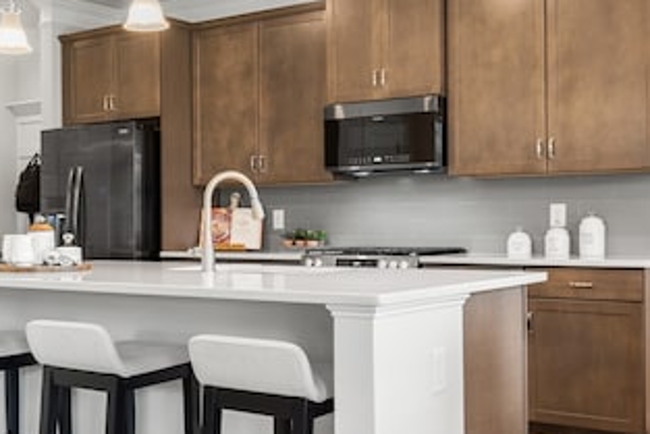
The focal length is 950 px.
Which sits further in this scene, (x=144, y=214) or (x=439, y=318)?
(x=144, y=214)

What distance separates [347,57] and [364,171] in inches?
25.2

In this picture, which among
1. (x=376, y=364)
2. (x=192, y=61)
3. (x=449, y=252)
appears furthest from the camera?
(x=192, y=61)

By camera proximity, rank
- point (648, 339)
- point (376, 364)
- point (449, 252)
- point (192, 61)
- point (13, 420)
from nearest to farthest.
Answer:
point (376, 364), point (13, 420), point (648, 339), point (449, 252), point (192, 61)

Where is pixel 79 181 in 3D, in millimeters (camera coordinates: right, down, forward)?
(-1559, -224, 5975)

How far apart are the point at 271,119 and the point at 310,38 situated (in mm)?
543

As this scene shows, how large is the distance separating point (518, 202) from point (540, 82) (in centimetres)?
74

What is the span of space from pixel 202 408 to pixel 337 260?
2247 millimetres

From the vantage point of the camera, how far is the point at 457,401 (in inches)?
109

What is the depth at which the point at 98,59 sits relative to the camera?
6.23 metres

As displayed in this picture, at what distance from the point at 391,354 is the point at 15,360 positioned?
1467 mm

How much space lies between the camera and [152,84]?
5967mm

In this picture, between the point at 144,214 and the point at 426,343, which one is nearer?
the point at 426,343

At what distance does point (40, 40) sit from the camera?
6.75 m

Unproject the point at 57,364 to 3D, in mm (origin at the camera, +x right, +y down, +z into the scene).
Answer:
(-832, 458, 2917)

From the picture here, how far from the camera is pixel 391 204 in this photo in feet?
18.6

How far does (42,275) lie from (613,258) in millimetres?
2896

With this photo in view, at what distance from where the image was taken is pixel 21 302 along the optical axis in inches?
142

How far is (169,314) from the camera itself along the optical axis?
3.24 meters

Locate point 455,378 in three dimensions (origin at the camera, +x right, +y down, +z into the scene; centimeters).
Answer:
(37, 46, 276)

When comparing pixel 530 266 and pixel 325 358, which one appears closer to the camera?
pixel 325 358

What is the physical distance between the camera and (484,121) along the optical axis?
4.95 meters

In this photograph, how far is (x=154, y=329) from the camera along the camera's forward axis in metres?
3.27
